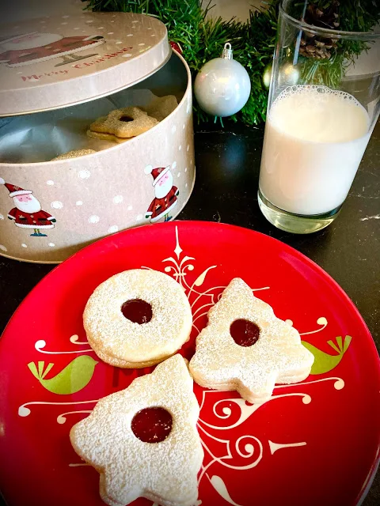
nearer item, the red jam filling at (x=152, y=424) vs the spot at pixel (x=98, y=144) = red jam filling at (x=152, y=424)
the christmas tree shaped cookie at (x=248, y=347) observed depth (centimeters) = 37.6
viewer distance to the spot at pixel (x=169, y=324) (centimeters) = 38.0
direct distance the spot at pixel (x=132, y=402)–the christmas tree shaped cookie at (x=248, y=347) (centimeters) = 7.7
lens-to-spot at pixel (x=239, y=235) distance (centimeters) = 43.7
